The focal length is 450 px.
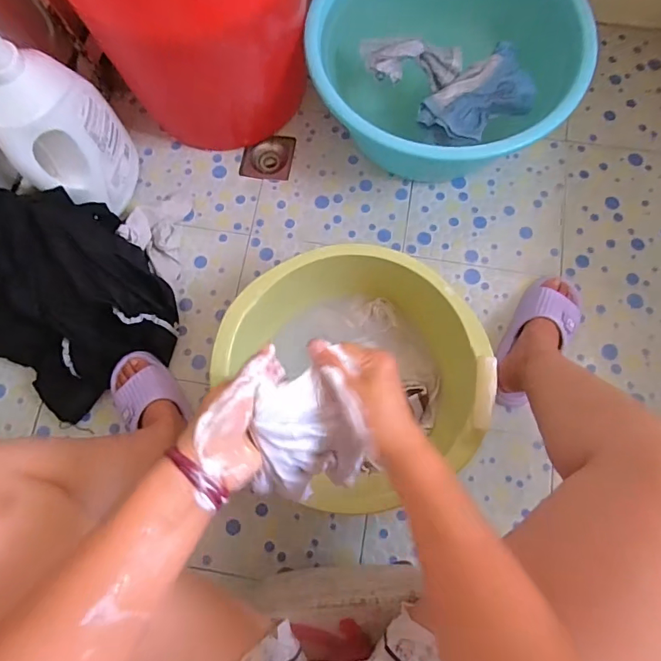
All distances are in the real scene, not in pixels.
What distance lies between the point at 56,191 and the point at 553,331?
32.76 inches

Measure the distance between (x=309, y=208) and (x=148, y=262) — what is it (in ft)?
1.053

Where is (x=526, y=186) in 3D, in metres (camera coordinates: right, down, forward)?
(0.380, -0.278, 0.865)

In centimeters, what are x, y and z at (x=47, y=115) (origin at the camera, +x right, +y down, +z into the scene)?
(-41.7, -31.6, 65.9)

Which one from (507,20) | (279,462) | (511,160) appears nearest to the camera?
(279,462)

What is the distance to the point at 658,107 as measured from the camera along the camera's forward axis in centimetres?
87.9

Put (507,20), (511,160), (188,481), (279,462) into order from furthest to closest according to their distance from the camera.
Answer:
1. (511,160)
2. (507,20)
3. (279,462)
4. (188,481)

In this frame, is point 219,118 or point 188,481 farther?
point 219,118

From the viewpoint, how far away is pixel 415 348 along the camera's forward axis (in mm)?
762

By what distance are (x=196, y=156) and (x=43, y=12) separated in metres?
0.315

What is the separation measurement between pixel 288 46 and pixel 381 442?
69.1 cm

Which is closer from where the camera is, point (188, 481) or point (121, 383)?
point (188, 481)

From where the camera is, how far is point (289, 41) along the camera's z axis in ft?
2.407

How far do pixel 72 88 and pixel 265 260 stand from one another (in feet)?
1.306

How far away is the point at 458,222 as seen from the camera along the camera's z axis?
0.856 meters

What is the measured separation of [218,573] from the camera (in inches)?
28.68

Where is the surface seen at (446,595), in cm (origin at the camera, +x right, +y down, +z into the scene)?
(7.7, 17.7, 29.8)

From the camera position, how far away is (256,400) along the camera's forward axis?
354 millimetres

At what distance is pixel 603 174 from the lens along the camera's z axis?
0.865 meters

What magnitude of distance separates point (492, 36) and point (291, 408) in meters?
0.768

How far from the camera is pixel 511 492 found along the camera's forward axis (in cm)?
75.3

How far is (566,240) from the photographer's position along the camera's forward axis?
2.750 ft

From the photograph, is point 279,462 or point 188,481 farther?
point 279,462
